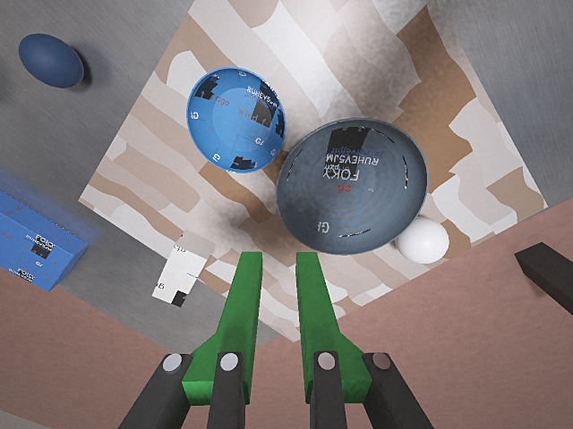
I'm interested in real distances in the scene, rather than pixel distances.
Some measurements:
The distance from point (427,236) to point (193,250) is 28 cm.
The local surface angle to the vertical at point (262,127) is 90°.
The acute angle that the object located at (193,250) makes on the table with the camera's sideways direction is 59°.
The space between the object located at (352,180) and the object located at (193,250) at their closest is 12 cm.
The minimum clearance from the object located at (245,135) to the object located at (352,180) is 1 cm.
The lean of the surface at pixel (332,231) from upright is 47°.
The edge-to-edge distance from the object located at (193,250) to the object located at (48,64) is 19 cm.
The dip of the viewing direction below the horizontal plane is 60°.
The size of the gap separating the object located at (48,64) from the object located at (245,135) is 11 cm.
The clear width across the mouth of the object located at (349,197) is 15 cm.
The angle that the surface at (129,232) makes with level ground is 4°.
